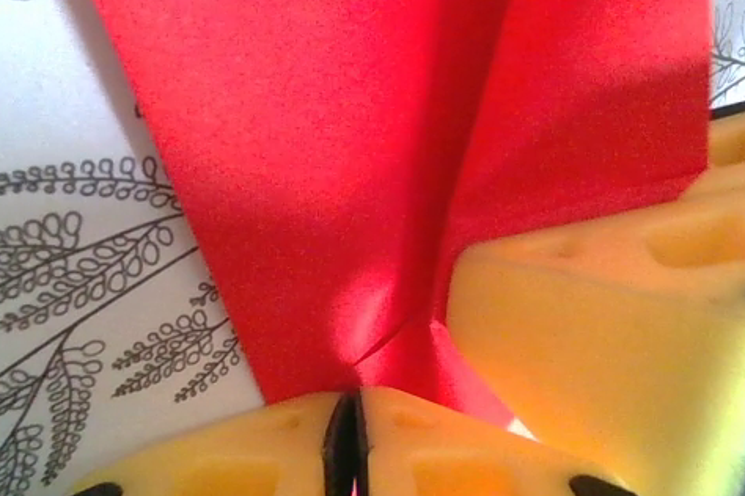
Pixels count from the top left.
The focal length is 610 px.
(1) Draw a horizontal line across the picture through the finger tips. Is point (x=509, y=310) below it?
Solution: no
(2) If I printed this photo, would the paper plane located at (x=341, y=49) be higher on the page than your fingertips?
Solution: yes
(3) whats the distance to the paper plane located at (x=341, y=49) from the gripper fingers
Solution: 2.2 inches
